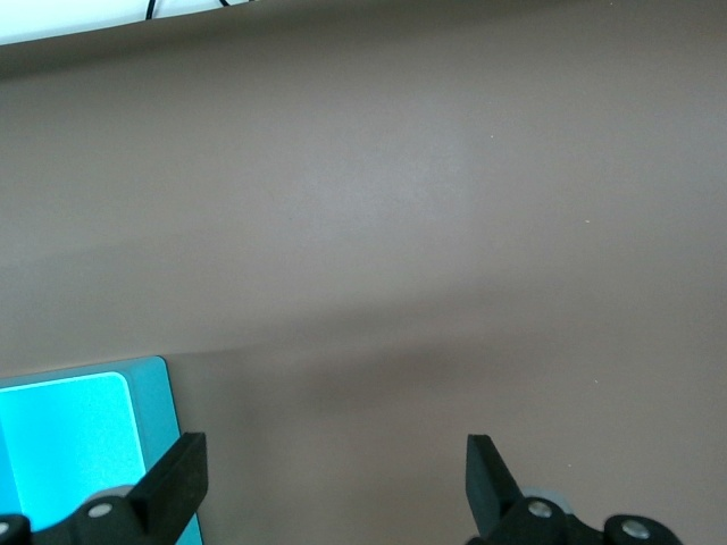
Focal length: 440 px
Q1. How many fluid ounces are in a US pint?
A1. There are 16 US fluid ounces in a US pint.

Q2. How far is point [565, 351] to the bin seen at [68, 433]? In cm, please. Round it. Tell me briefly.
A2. Looks like 63 cm.

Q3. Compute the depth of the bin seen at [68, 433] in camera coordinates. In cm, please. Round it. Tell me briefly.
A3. Approximately 55 cm.

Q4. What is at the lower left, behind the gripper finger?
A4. It looks like a bright blue container with a raised rim and rounded corners.

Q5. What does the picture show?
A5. A robot gripper's two black fingers are over a plain grey-brown surface, with a blue container-like object at the left and a bright white area with dark cords at the top.

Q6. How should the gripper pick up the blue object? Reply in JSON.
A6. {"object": "blue open container", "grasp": "pinch one side wall at the rim", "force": "gentle", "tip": "keep it level while lifting"}

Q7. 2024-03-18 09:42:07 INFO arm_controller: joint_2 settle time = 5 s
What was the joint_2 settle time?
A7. The joint_2 settle time was 5 s.

